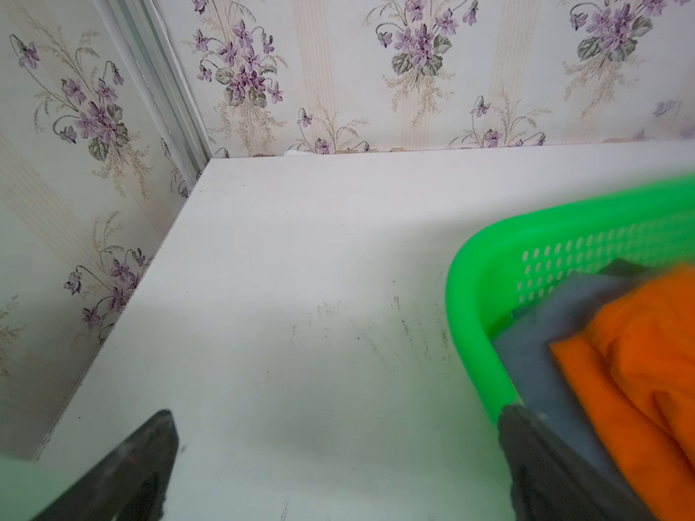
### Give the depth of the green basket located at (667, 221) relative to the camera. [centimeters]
21.4 centimeters

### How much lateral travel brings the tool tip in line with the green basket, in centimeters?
21.1 centimeters to the right

